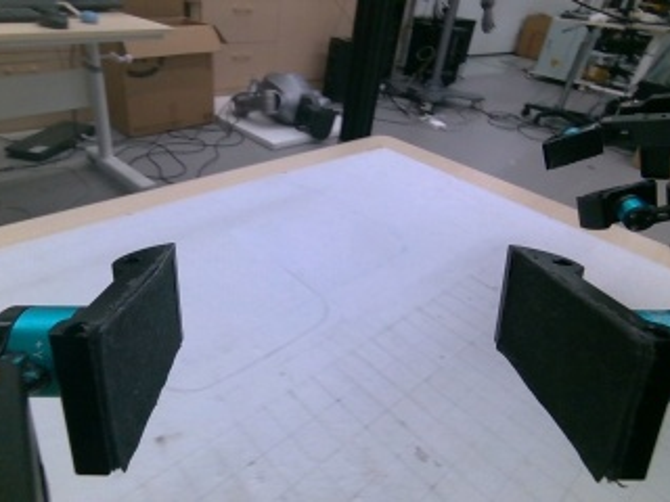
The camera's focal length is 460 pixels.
- How far does the camera sit from point 45,260? No need to be exact.
- Looks like 36 cm.
- How far does the camera sit from point 442,44? No need to be exact.
- Looks like 353 cm.
- How far does the camera sit from point 541,197? No need to be exact.
- Looks like 62 cm.
- How far does the camera sit from point 112,398? No need to be exact.
- Looks like 7 cm.
- How far does the camera sit from point 528,214? No need to be exact.
- Looks like 56 cm.
